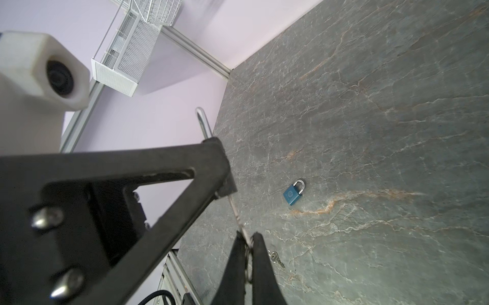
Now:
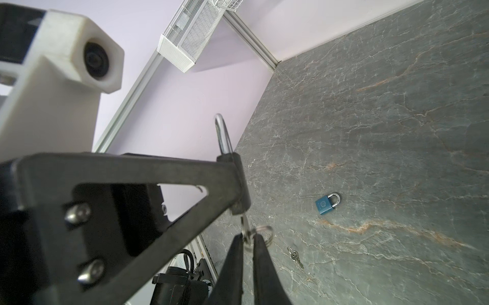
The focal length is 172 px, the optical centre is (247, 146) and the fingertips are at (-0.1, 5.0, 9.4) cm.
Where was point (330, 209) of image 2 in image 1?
[297, 196]
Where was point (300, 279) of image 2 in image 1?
[284, 281]
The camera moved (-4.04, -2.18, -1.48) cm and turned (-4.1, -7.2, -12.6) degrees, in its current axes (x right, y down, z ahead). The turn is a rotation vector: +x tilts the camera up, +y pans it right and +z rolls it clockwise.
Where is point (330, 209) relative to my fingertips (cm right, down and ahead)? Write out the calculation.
Match in image 1: (297, 196)
Lens distortion: small
Without the rotation = (297, 196) rotated by (4.1, 7.2, 12.6) degrees = (309, 197)
Parallax in x = 309 - 330 = -21 px
Pixels from centre = 309 - 247 = 62 px
Depth = (focal length * move right - pixels from centre * move ahead) / parallax = (172 * (-4.04) - 62 * (-1.48)) / (-21) = (-694.88 - (-91.76)) / (-21) = -603.12 / (-21) = 28.7 cm
Right of the camera ~ 13.8 cm
Down from the camera ~ 9.7 cm
Offset = (right, down, depth) - fingertips = (13.8, 9.7, 28.7) - (-0.1, 5.0, 9.4) = (13.9, 4.7, 19.3) cm
Is that point where the fingertips would close? no
